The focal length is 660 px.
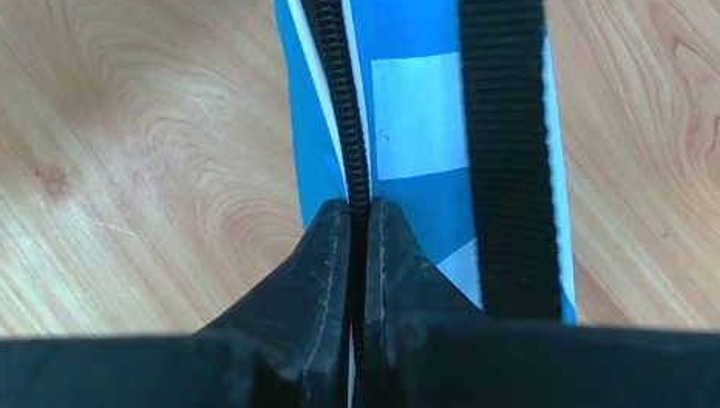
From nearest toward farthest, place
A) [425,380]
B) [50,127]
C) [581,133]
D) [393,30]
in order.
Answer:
1. [425,380]
2. [393,30]
3. [50,127]
4. [581,133]

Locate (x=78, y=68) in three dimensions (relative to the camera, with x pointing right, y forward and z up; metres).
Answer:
(-0.121, 0.279, 0.058)

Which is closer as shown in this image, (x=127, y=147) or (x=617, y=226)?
(x=127, y=147)

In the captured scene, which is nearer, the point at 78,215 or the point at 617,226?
the point at 78,215

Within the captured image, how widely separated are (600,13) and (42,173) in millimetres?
258

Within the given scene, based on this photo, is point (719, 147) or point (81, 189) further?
point (719, 147)

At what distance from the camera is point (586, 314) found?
301 millimetres

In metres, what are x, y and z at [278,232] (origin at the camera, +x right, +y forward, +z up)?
(-0.035, 0.288, -0.012)

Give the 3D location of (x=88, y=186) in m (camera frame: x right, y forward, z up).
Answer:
(-0.115, 0.280, 0.008)

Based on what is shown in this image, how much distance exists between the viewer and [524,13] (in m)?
0.140

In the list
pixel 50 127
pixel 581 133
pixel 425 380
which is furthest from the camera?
pixel 581 133

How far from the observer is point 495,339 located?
0.035m

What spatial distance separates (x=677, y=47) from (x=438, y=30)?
212mm

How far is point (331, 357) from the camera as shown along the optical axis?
0.239 feet

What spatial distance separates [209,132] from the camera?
11.20 inches

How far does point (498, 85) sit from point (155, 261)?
7.40 inches

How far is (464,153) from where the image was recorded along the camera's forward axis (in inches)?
5.82

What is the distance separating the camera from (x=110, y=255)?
0.281 m

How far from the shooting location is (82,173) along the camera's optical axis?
280 mm

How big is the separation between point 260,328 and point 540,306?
9.2cm

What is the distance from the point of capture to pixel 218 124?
0.285m

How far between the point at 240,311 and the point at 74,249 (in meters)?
0.218
